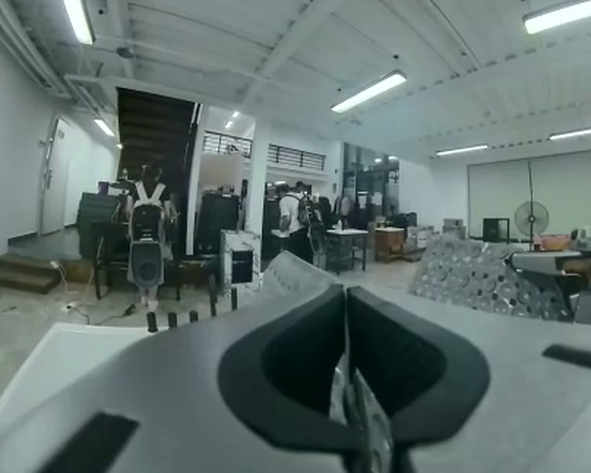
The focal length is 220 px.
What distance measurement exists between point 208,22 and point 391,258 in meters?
5.511

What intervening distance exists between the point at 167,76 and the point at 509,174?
24.095 feet

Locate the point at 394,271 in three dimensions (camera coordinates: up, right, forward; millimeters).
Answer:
(-783, 1957, 4256)

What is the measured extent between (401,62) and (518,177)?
15.359 ft

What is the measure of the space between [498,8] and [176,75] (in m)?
3.897

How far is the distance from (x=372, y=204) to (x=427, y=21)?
4.536 meters

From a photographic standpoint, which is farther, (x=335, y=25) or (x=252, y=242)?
(x=252, y=242)

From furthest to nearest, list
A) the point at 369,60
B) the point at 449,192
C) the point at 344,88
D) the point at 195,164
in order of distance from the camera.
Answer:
the point at 449,192
the point at 195,164
the point at 344,88
the point at 369,60

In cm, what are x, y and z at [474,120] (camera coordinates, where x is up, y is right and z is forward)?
(198.4, 322.4, 276.2)

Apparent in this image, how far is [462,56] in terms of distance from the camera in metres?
1.385

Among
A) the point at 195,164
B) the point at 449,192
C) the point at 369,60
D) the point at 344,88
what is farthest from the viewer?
the point at 449,192

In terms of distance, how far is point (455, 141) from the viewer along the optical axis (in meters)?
3.670

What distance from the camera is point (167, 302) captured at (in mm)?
2644

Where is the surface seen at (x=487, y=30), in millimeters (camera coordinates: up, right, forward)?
(1814, 1692, 923)

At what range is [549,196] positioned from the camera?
9.983 ft

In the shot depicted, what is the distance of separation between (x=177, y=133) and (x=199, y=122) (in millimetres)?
675

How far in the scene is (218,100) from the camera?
2.949m

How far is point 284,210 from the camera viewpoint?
126.51 inches

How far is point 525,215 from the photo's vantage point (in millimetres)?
3482

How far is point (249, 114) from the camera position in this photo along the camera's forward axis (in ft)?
10.640

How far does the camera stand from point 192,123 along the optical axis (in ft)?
11.376

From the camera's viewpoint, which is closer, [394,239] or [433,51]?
[433,51]

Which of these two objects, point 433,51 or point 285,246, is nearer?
point 433,51
